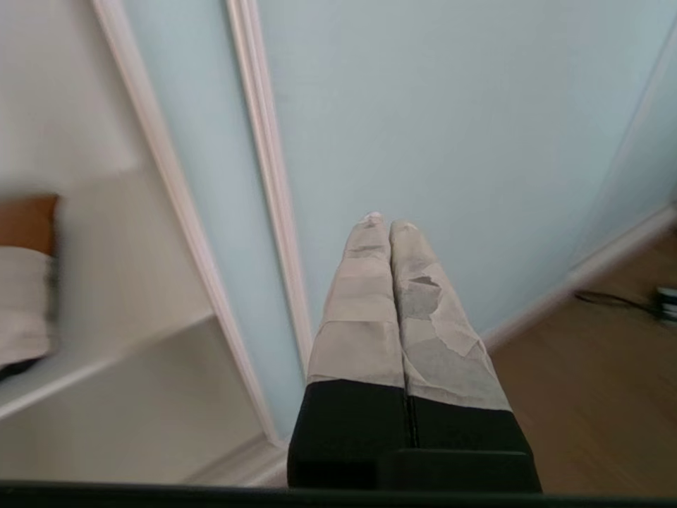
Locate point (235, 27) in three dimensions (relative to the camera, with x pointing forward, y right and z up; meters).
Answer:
(0.412, -0.094, 0.206)

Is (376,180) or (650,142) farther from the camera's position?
(650,142)

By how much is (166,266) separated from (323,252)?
0.953ft

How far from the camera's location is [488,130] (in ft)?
2.336

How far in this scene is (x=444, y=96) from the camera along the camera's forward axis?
60.8 centimetres

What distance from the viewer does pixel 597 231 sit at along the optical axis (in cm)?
123.6

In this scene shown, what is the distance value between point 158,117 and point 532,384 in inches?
43.53

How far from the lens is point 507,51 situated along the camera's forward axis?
628 mm

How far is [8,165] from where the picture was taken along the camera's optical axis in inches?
33.12

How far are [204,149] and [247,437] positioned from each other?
751mm

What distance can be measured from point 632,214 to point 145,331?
133.8 cm

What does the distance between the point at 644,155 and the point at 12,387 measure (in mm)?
1377

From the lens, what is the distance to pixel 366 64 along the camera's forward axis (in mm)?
512

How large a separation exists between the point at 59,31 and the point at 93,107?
137 millimetres

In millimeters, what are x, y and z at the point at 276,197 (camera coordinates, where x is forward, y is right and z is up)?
(545, -75, 67)

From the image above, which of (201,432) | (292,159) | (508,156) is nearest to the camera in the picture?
(292,159)

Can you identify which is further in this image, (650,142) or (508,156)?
(650,142)

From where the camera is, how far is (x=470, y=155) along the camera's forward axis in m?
0.721

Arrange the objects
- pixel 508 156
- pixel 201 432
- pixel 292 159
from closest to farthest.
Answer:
1. pixel 292 159
2. pixel 508 156
3. pixel 201 432

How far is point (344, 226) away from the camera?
0.641 meters

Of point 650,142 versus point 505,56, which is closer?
point 505,56

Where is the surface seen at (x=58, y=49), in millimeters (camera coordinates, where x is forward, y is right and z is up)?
(769, -478, 349)

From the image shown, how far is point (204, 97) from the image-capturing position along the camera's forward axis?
0.450 meters
